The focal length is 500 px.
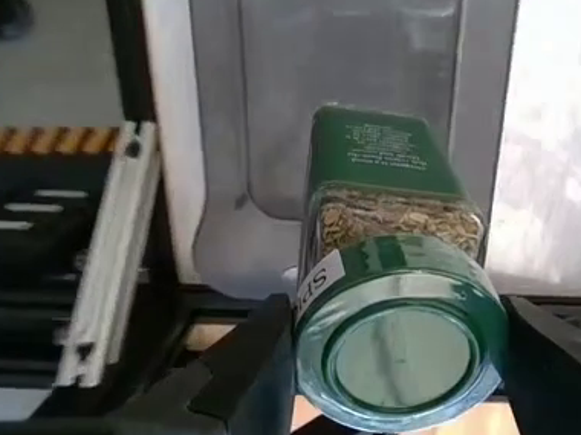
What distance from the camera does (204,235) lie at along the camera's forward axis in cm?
32.9

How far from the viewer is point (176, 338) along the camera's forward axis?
321mm

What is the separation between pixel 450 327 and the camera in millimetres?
90

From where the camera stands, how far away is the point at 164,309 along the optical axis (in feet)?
1.091

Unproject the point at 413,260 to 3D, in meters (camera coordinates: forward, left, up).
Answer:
(0.089, -0.023, -0.008)

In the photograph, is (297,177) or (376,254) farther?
(297,177)

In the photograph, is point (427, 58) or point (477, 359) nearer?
point (477, 359)

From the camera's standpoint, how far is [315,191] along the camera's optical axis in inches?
4.76

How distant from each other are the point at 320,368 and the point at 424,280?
26mm

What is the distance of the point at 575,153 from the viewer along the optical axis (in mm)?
273

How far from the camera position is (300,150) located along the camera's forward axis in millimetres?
300

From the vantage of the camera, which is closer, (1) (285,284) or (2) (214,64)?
(2) (214,64)

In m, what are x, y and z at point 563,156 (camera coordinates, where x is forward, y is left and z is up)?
(0.275, -0.160, 0.036)

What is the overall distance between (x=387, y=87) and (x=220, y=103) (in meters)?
0.096

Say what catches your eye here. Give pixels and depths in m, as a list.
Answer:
- green-capped jar [395,322]: 0.090 m

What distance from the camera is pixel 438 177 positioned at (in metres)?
0.124

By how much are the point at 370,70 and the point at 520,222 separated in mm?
129

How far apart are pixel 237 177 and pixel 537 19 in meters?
0.191
